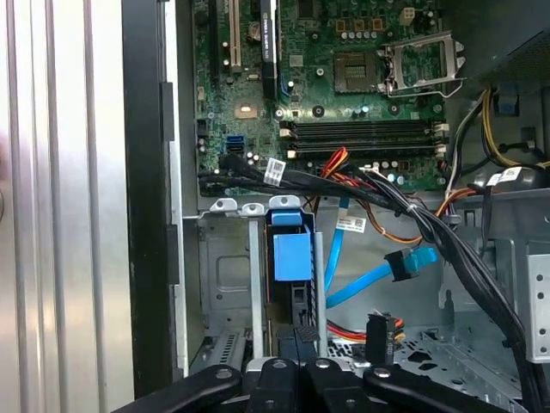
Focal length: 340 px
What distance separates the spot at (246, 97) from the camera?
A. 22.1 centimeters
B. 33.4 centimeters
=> B
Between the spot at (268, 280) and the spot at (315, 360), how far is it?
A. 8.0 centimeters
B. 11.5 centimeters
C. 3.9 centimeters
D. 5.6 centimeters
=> A
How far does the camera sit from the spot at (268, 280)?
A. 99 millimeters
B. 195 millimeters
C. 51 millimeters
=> B
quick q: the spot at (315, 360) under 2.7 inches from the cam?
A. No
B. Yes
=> A
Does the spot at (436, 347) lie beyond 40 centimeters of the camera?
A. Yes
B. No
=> B
